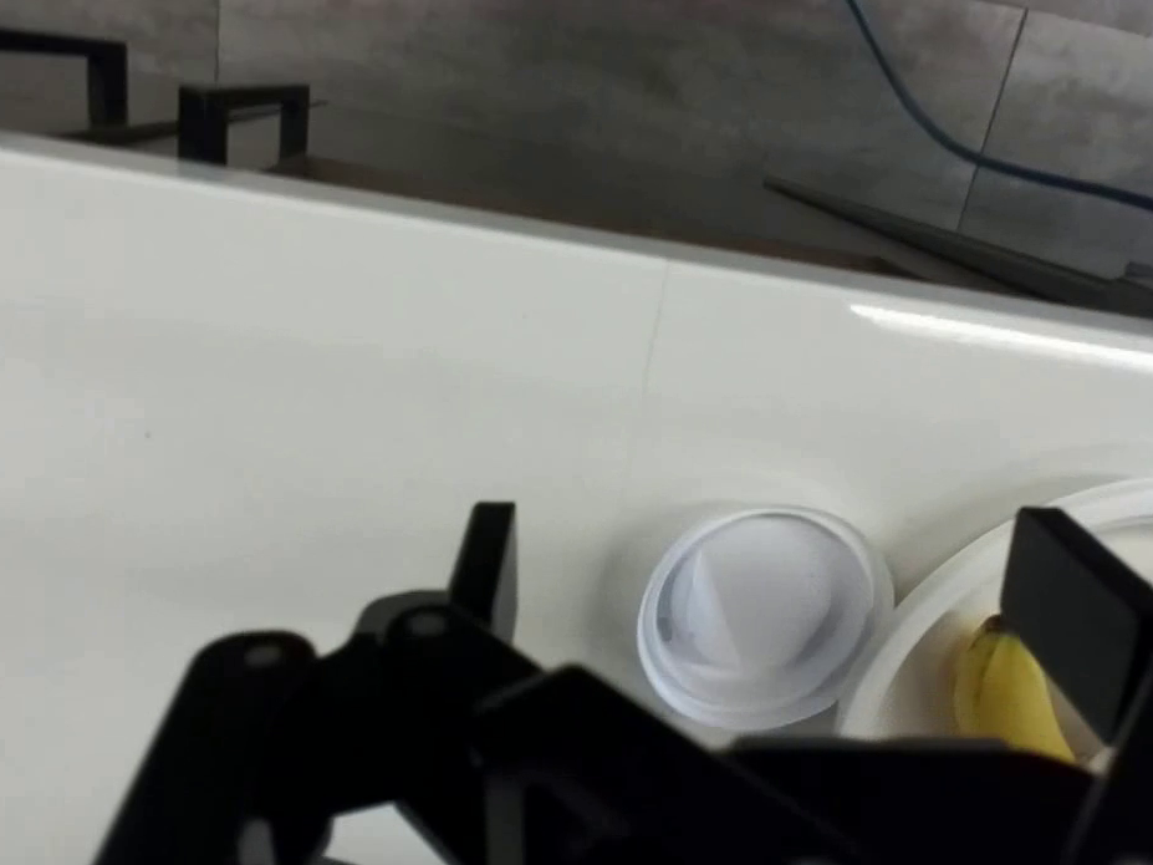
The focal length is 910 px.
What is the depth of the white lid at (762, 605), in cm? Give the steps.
Actual size: about 8.5 cm
Edge pixels: (691, 718), (822, 513)
Apparent size = sqrt((822 - 691)^2 + (718 - 513)^2) = 243 px
Depth = focal length * actual size / apparent size = 910 * 8.5 / 243 = 31.8 cm
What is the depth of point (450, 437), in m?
0.28
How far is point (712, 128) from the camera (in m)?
1.09
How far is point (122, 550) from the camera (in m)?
0.29
